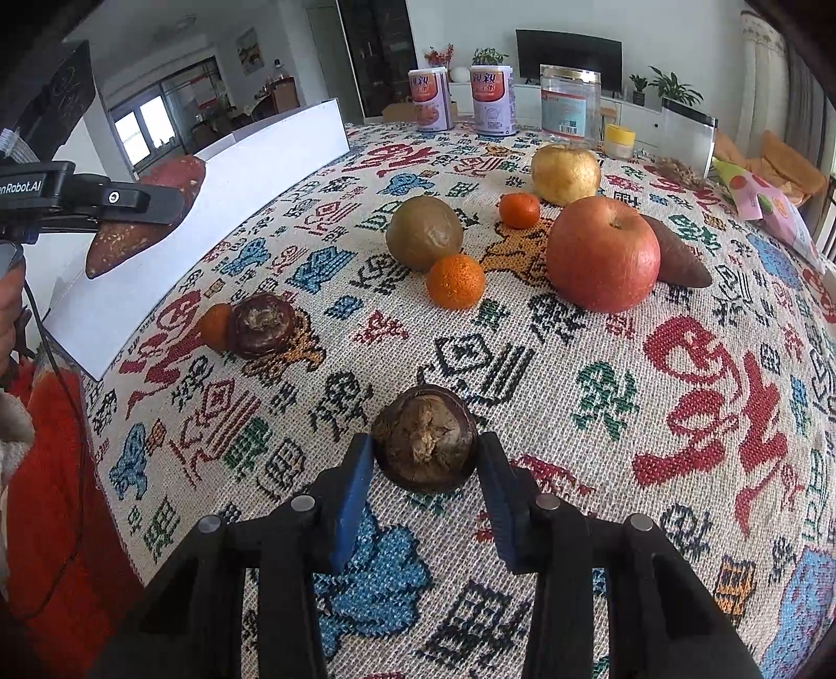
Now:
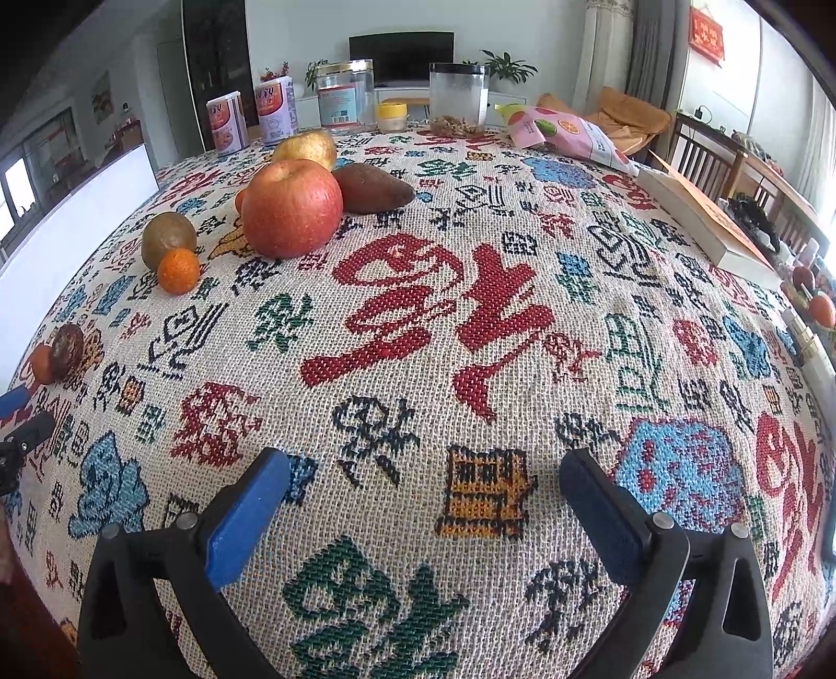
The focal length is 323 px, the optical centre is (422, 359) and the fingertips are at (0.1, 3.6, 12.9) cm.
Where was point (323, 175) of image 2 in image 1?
[652, 235]
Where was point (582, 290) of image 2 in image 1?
[802, 421]
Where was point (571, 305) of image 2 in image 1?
[796, 437]
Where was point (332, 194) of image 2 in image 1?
[659, 263]
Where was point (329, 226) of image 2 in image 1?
[646, 294]
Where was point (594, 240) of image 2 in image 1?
[812, 366]
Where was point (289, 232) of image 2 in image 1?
[620, 293]
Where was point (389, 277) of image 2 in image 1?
[693, 373]
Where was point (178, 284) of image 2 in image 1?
[459, 300]
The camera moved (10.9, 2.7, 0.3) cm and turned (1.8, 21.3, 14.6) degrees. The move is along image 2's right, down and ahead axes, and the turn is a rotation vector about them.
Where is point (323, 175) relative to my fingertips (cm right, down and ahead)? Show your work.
Match in image 1: (652, 235)
Lens distortion: too large to triangulate
Estimated depth: about 16.4 cm
Right of the camera: about -5.9 cm
Down from the camera: about -11.1 cm
From the fingertips = (right, down, depth) - fingertips = (-5.9, -11.1, 16.4) - (0.1, 3.6, 12.9) = (-6.0, -14.7, 3.5) cm
Would closing now pinch that exact spot? no
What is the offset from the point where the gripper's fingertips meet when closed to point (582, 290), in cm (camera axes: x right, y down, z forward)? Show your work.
Match in image 1: (802, 421)
Lens distortion: too large to triangulate
Estimated depth: about 17.1 cm
Right of the camera: about 9.5 cm
Down from the camera: about -4.1 cm
From the fingertips = (right, down, depth) - fingertips = (9.5, -4.1, 17.1) - (0.1, 3.6, 12.9) = (9.4, -7.7, 4.2) cm
Would closing now pinch that exact spot? no
